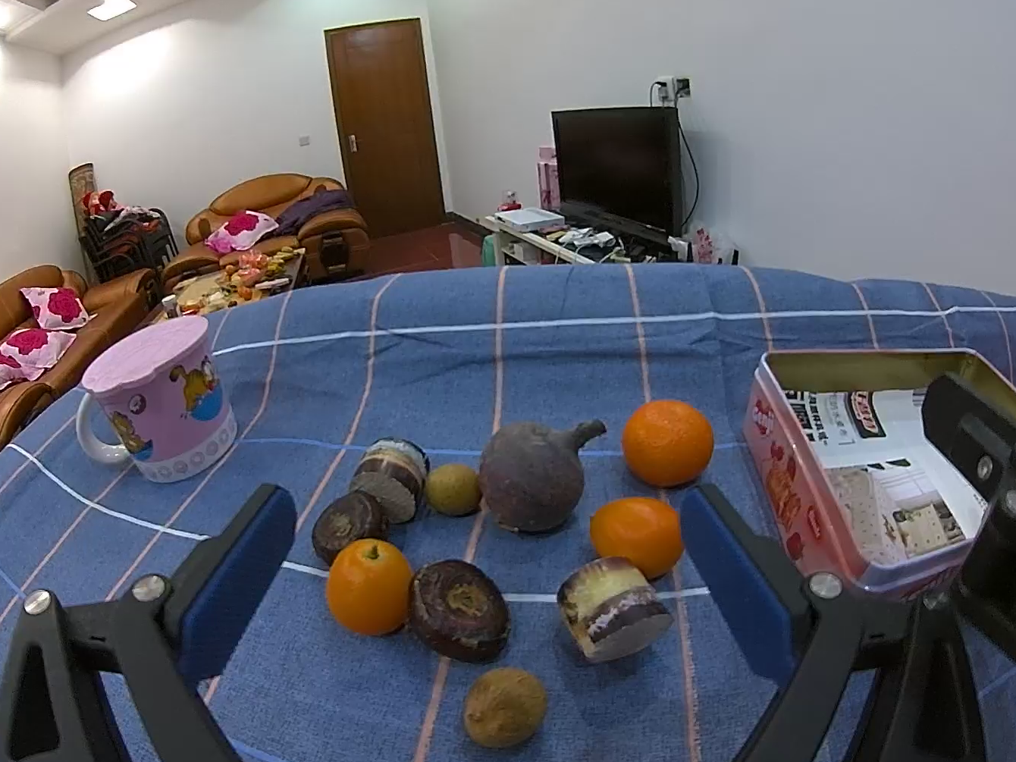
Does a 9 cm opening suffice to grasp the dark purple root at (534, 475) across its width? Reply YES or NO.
YES

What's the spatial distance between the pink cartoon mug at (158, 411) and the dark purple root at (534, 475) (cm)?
Around 22.3 cm

